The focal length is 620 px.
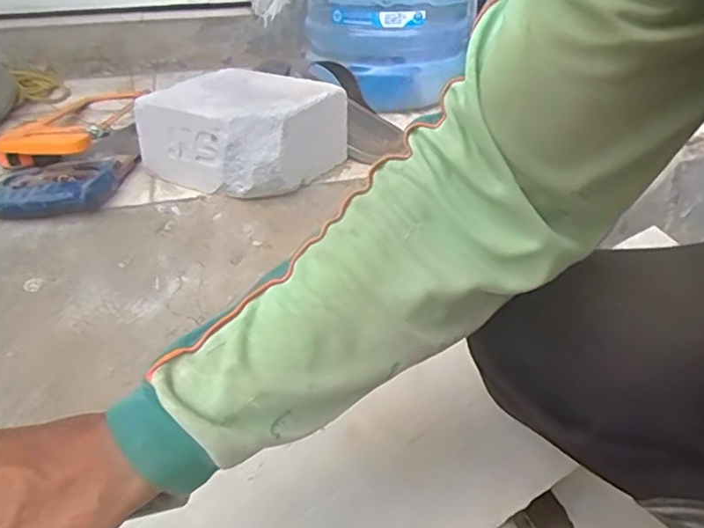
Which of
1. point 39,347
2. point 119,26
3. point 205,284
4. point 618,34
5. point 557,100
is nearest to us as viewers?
point 618,34

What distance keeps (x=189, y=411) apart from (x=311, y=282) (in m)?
0.090

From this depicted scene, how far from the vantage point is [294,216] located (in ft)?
2.349

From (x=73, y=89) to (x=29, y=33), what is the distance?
0.138m

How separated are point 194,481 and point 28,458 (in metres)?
0.084

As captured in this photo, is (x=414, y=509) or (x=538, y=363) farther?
(x=414, y=509)

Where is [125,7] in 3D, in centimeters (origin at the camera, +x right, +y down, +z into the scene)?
(-43.4, -49.2, 116.8)

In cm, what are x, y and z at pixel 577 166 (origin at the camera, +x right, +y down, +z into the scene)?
(11.4, -4.9, 32.0)

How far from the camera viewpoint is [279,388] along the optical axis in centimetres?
31.8

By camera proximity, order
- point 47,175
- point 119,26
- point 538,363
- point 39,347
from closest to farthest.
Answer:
point 538,363, point 39,347, point 47,175, point 119,26

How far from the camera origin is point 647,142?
319 millimetres

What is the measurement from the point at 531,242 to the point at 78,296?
47.1 cm

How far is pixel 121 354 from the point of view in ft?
1.906

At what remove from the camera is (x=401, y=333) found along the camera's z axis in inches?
13.40

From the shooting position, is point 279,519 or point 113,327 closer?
point 279,519

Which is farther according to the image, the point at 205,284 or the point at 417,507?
the point at 205,284

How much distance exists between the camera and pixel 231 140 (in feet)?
2.216

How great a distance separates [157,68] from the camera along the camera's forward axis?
1.201 m

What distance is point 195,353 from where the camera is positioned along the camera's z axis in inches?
12.42

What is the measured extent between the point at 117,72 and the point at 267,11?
0.318 metres

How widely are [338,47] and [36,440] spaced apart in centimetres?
79.5

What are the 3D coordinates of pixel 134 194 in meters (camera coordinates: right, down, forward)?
(-0.259, -0.083, 0.726)

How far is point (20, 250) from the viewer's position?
65.5cm
